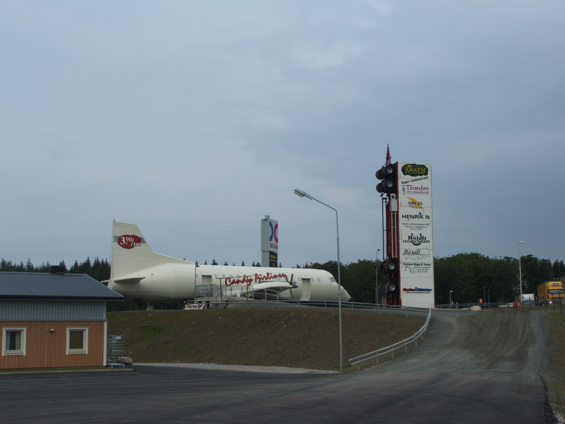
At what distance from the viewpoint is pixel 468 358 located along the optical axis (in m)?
29.9

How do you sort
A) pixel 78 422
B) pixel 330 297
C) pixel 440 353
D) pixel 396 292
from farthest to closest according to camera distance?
pixel 330 297 → pixel 396 292 → pixel 440 353 → pixel 78 422

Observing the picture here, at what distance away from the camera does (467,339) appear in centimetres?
3575

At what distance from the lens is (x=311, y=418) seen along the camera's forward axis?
13672mm

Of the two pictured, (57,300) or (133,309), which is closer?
(57,300)

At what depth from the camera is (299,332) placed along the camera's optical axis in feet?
146

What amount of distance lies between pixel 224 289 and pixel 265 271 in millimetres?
5330

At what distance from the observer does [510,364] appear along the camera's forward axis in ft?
90.7

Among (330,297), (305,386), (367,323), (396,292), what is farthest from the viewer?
(330,297)

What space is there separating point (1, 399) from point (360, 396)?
10.9m

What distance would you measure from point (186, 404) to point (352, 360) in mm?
17302

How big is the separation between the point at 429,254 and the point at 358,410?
138ft

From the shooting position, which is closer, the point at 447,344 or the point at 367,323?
the point at 447,344

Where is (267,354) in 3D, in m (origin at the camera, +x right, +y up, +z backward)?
(-1.07, -10.45, -41.56)

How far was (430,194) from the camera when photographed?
183ft

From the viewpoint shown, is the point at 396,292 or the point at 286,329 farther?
the point at 396,292

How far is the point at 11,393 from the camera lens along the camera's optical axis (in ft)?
62.1

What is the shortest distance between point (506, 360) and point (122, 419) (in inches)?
872

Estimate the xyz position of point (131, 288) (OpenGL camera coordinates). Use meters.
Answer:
(-14.26, -7.23, -53.41)

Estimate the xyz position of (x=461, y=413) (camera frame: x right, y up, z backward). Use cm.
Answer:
(470, -527, -1479)

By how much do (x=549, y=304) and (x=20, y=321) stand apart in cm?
5400

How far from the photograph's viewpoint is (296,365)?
125 ft

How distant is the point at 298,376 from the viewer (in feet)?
92.3
